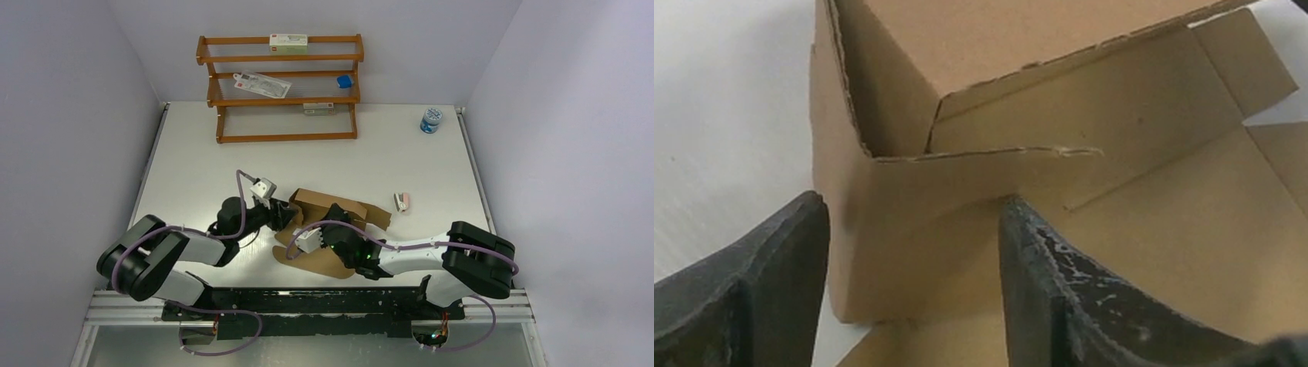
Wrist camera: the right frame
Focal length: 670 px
<question>my fingertips and the paper box at pixel (1026, 3): how far apart?</question>
<answer>Distance is 0.053 metres.</answer>
